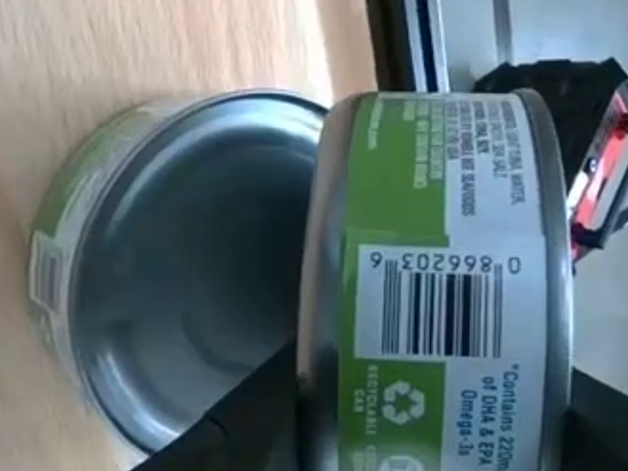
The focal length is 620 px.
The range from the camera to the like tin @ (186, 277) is 0.125m.
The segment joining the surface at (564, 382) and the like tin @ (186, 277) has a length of 0.075m.
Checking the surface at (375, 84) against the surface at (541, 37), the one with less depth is the surface at (375, 84).
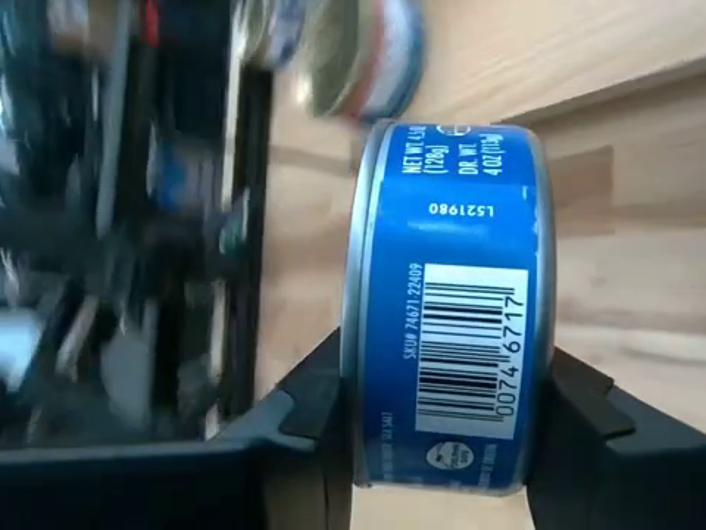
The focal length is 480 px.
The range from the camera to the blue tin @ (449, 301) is 0.076m.
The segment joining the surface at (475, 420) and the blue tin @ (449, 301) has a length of 0.021m.
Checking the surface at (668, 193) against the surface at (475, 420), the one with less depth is the surface at (475, 420).
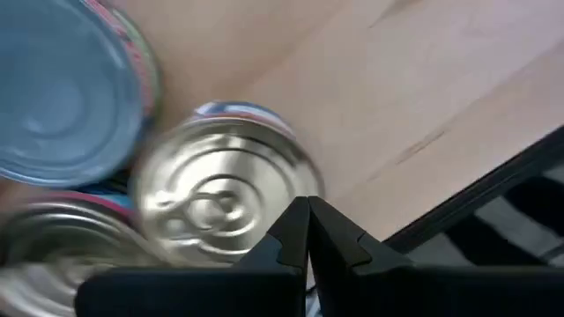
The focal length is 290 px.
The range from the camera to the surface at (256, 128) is 0.119m.
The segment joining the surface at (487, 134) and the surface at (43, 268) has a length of 0.255m.
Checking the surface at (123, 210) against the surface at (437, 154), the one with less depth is the surface at (123, 210).
